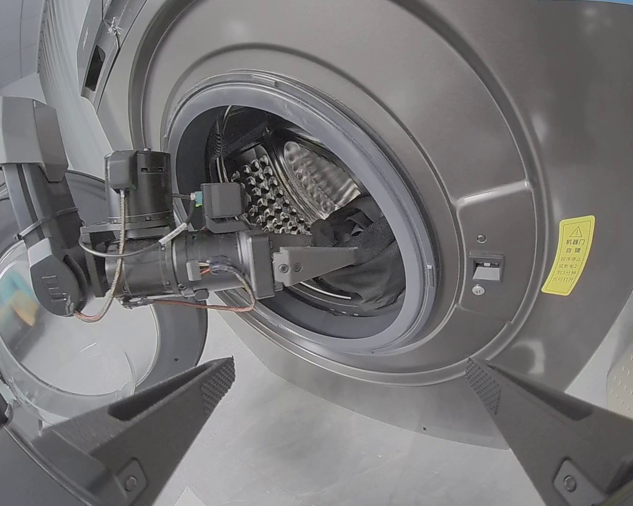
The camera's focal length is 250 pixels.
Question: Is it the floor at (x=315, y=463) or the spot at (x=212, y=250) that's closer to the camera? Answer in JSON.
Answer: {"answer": "spot at (x=212, y=250)"}

